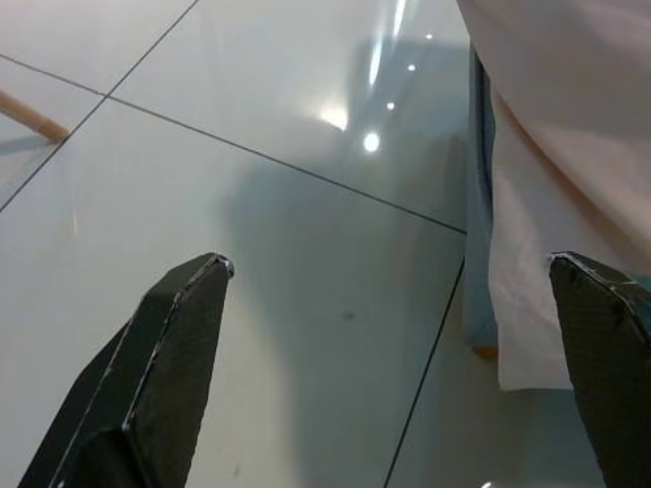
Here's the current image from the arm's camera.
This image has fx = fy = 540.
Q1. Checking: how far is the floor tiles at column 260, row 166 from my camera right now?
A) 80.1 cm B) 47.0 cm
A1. A)

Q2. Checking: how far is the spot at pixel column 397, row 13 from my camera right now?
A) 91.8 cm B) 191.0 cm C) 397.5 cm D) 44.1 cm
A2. A)

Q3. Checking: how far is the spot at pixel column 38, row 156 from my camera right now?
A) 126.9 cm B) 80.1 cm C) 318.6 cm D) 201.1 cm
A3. B)

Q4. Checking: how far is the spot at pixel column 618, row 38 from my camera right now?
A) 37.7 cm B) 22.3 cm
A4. B)

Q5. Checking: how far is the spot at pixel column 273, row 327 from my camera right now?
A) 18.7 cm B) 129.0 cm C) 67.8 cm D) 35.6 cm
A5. C)

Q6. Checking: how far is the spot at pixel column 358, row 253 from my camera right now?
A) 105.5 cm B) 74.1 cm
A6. B)

